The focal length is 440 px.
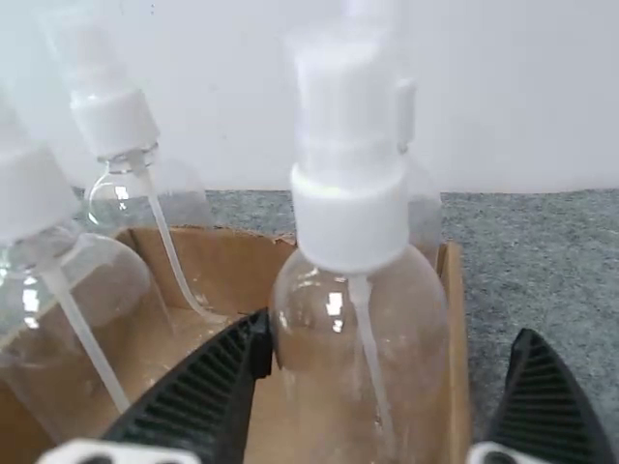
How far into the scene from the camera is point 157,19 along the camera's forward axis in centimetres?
34.5

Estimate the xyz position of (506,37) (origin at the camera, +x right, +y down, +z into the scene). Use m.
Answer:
(0.136, -0.131, 0.298)

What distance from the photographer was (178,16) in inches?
13.37

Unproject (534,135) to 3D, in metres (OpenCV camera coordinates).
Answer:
(0.174, -0.072, 0.335)

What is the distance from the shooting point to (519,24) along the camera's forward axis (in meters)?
0.291

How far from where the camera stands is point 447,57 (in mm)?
318

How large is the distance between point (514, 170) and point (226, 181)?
26.2 cm

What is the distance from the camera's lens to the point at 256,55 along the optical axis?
35.0 cm

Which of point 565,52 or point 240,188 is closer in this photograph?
point 565,52

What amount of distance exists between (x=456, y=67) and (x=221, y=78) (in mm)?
188

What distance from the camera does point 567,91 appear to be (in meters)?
0.308

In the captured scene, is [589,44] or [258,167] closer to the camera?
[589,44]

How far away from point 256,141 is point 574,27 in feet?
0.832

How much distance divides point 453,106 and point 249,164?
189mm

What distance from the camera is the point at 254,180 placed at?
16.89 inches

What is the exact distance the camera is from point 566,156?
0.338m
